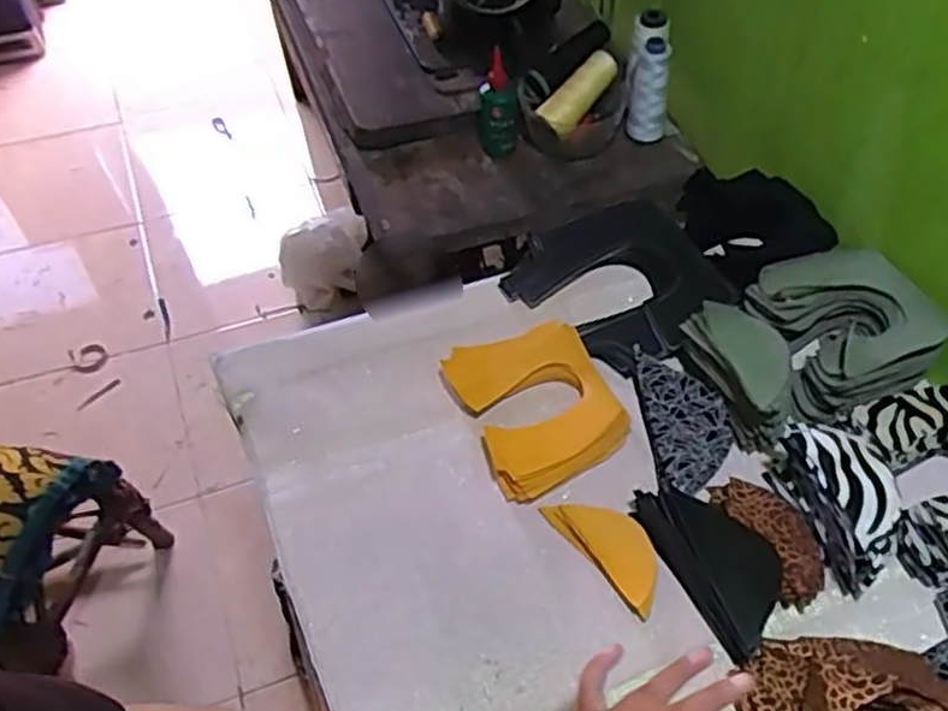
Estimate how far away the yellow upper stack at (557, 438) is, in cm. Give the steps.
Edge pixels: (462, 346), (542, 496)
True span ≈ 15.1 cm
Span in pixels = √((542 − 462)² + (496 − 346)²) = 170 px
Focal length ≈ 830 px
Depth = focal length × true span / span in pixels = 830 × 15.1 / 170 = 73.7 cm
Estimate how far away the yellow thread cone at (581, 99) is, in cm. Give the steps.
Edge pixels: (615, 59), (548, 126)
True span ≈ 10.5 cm
Span in pixels = √((615 − 548)² + (126 − 59)²) = 95 px
Depth = focal length × true span / span in pixels = 830 × 10.5 / 95 = 91.7 cm
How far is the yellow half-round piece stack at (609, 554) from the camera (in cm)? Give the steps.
Edge pixels: (540, 506), (647, 619)
True span ≈ 12.5 cm
Span in pixels = √((647 − 540)² + (619 − 506)²) = 156 px
Depth = focal length × true span / span in pixels = 830 × 12.5 / 156 = 66.5 cm
